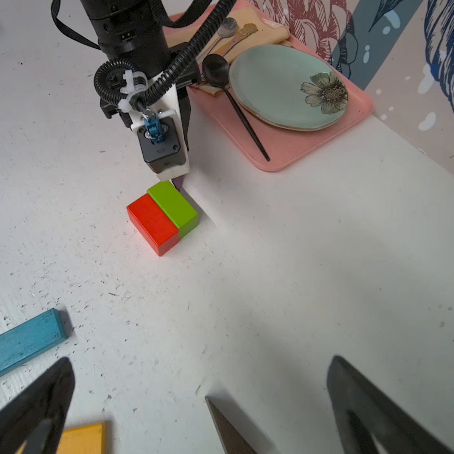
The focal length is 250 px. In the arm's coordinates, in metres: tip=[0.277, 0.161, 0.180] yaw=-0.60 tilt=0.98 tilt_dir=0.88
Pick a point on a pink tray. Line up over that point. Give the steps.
Pink tray: pixel (288, 145)
Where the gripper would land: (180, 375)
Gap right in the image ≈ 0.148 m
Gap up in the image ≈ 0.284 m
Image right, in the arm's axes = (cos(yaw), sin(yaw)) = (cos(-0.60), sin(-0.60)) = (0.825, -0.565)
Image up, in the arm's axes = (-sin(yaw), cos(yaw)) = (0.565, 0.825)
Move = gap right · image right + gap up · image up = 0.148 · (0.825, -0.565) + 0.284 · (0.565, 0.825) = (0.283, 0.151) m
Target = tip + move = (0.277, 0.161) + (0.283, 0.151) = (0.560, 0.312) m
Length of the move = √(0.283² + 0.151²) = 0.321 m
Already lined up (within 0.02 m)? 0.321 ≥ 0.02, so no
